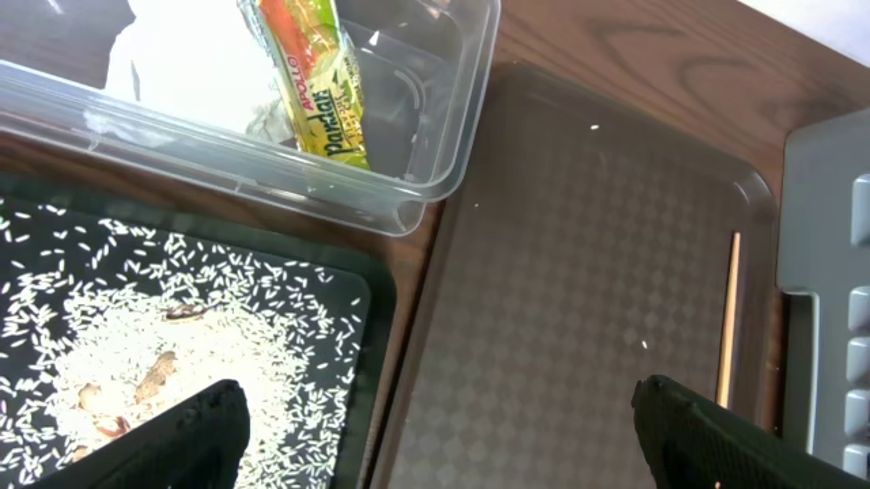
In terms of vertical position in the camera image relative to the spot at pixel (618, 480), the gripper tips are further up.
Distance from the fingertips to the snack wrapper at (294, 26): 0.242 m.
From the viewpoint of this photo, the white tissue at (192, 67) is 0.272 m away.
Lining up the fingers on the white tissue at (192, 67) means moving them 0.153 m to the left and 0.052 m up.
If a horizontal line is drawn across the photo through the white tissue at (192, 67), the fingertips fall below it.
